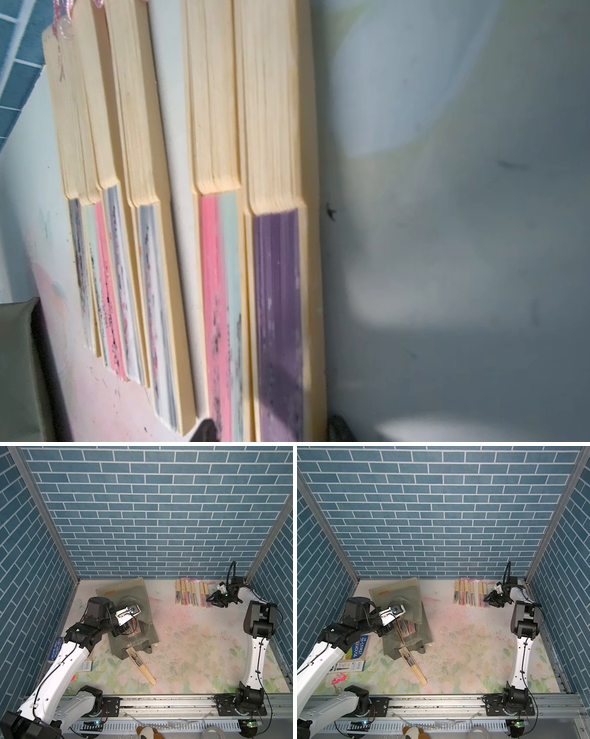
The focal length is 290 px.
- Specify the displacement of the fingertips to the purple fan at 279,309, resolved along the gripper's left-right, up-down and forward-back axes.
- Head 0.4 cm to the right, 3.5 cm up and 1.2 cm forward.
